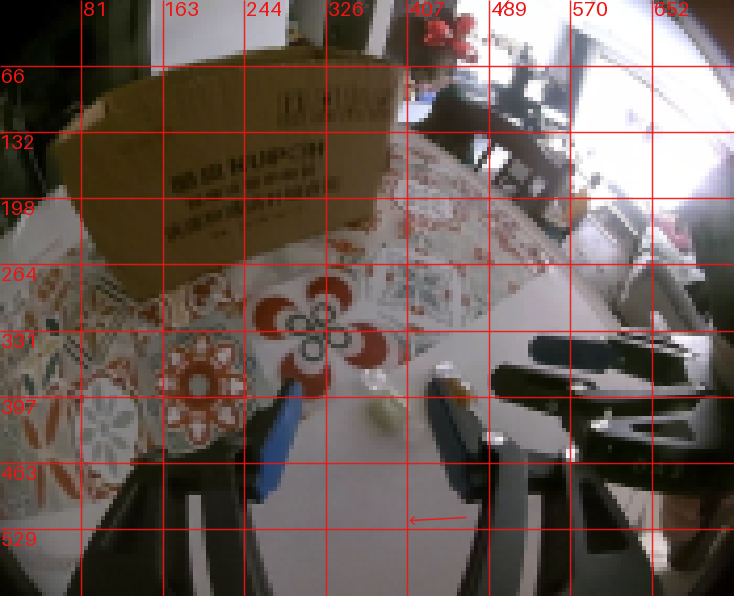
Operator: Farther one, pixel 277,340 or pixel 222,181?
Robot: pixel 277,340
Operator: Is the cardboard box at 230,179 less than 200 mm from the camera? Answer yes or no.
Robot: yes
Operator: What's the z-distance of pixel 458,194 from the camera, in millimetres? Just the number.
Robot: 323
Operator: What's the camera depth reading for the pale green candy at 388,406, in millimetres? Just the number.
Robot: 160
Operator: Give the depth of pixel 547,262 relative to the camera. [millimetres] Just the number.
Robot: 284
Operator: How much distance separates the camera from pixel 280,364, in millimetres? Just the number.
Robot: 175
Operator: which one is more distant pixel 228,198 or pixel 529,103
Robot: pixel 529,103
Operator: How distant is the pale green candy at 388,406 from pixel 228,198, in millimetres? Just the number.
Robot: 166
